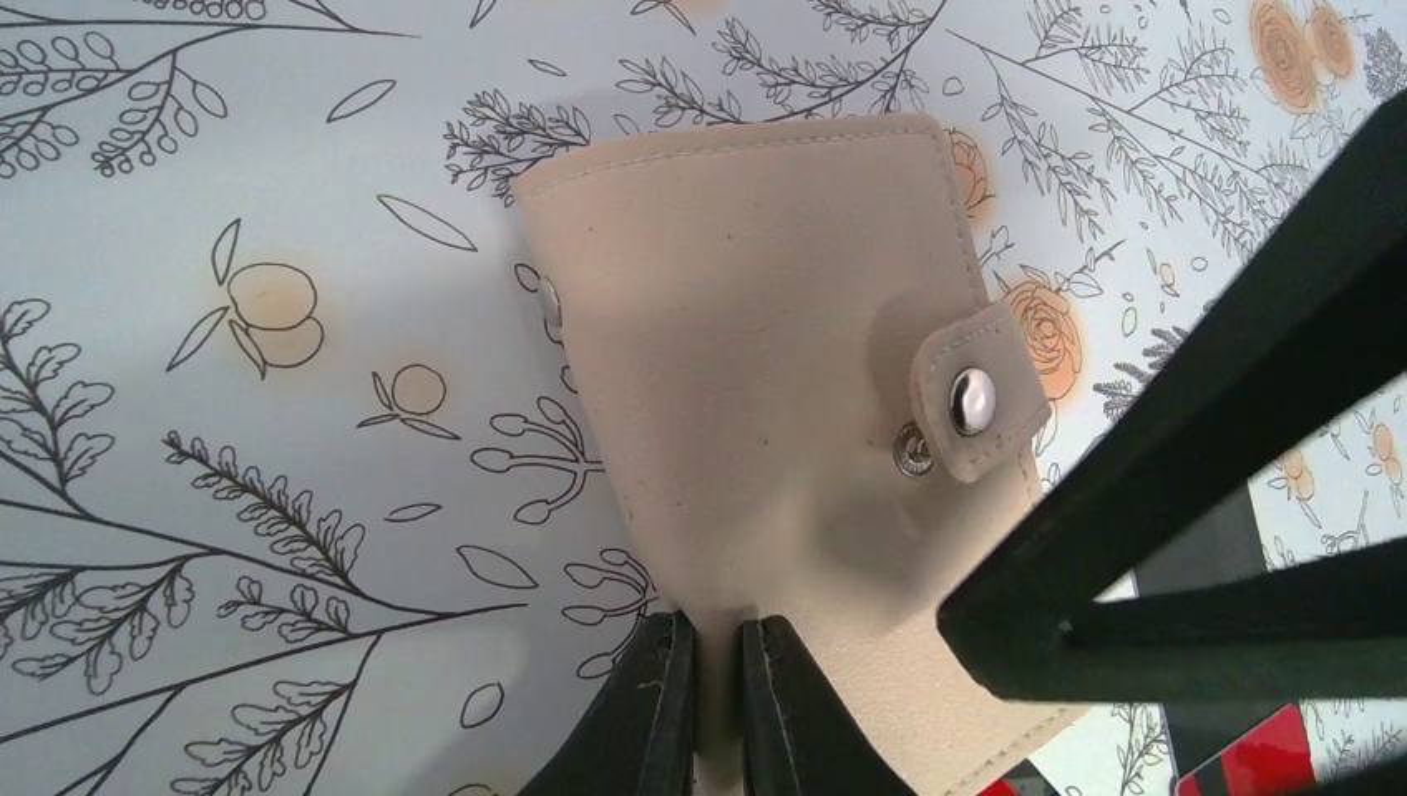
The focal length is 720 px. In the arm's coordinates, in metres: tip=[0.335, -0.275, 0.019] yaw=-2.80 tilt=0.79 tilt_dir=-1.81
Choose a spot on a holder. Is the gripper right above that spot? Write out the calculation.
Holder: pixel (765, 332)
Spot straight below the gripper: (720, 655)
Error right in the image ≈ 0.002 m
Error up in the image ≈ 0.043 m
Image right, in the arm's axes = (cos(yaw), sin(yaw)) = (cos(-2.80), sin(-2.80)) = (-0.942, -0.335)
Image up, in the arm's axes = (-sin(yaw), cos(yaw)) = (0.335, -0.942)
Move = error right · image right + error up · image up = 0.002 · (-0.942, -0.335) + 0.043 · (0.335, -0.942) = (0.013, -0.041) m
Target = tip + move = (0.335, -0.275) + (0.013, -0.041) = (0.348, -0.316) m
Distance to move = √(0.013² + (-0.041)²) = 0.043 m
Lined up (within 0.02 m)? 0.043 ≥ 0.02, so no
